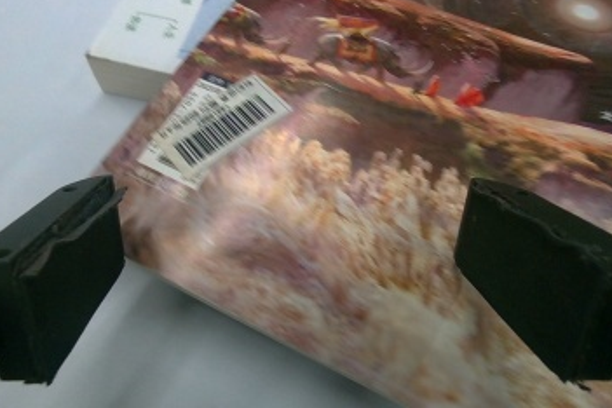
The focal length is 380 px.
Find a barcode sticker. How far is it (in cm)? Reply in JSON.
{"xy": [231, 117], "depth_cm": 11.6}
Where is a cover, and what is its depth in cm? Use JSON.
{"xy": [438, 88], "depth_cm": 12.3}
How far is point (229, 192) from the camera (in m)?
0.105
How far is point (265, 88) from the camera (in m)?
0.121
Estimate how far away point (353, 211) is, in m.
0.102
